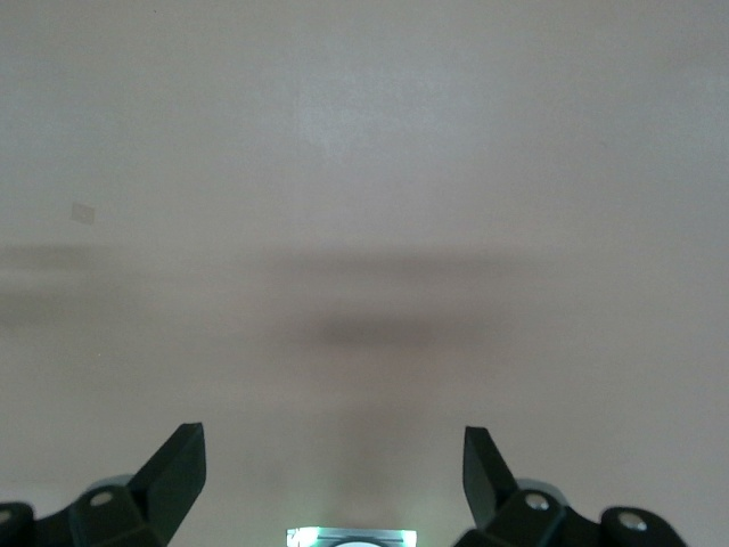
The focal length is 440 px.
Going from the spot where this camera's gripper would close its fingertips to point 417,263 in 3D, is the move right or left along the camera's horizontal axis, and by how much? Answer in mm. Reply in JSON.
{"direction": "right", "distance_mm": 75}

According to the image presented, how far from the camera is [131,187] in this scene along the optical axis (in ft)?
1.819

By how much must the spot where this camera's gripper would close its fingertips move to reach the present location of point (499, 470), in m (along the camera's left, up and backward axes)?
(-0.047, 0.007, 0.045)

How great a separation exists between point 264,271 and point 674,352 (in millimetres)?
559

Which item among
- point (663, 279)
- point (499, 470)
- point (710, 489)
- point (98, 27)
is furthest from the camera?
point (710, 489)

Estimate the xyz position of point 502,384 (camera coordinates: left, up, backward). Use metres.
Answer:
(-0.186, -0.150, -0.603)

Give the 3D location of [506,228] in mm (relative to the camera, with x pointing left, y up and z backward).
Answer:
(-175, 59, -556)

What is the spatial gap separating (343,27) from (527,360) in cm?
47.9

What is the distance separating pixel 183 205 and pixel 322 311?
0.223 meters

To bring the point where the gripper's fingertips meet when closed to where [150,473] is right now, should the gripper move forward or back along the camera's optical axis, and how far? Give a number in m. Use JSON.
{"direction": "back", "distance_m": 0.048}

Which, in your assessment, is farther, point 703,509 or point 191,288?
point 703,509

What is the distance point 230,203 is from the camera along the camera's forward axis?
55.6cm

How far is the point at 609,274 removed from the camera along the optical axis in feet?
1.857

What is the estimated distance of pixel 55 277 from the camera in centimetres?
58.3

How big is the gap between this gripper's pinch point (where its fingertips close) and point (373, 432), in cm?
48.9

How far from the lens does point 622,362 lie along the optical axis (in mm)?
593

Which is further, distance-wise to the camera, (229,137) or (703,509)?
(703,509)

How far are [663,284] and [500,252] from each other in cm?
21.8

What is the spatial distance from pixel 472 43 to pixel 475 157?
0.129 m

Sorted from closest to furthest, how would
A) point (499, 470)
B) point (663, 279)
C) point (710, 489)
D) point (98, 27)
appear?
1. point (499, 470)
2. point (98, 27)
3. point (663, 279)
4. point (710, 489)

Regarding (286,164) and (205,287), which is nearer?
(286,164)

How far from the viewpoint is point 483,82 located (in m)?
0.518

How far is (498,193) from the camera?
54.6 centimetres

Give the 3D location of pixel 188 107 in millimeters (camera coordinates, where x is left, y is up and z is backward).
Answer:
(217, 203, -531)

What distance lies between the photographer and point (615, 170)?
53.7 cm

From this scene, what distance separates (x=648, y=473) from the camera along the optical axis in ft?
2.066

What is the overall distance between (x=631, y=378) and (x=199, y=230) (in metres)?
0.611
